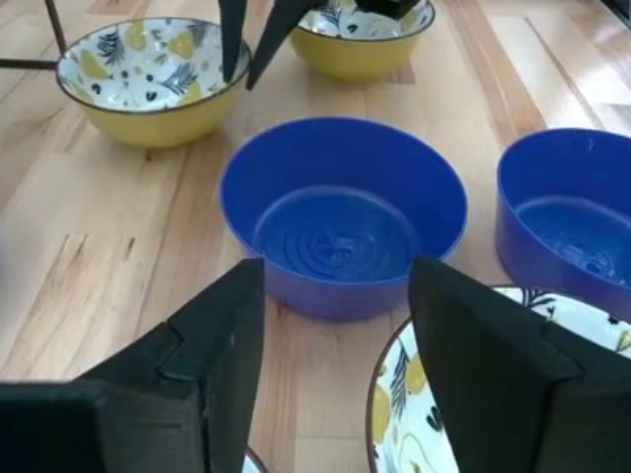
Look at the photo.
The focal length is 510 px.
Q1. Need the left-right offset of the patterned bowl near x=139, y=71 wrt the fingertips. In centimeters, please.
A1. 12.2 to the left

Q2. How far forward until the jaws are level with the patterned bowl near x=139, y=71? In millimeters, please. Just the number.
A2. 273

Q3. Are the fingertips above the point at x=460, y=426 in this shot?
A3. yes

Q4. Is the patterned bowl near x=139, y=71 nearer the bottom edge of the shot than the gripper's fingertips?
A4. no

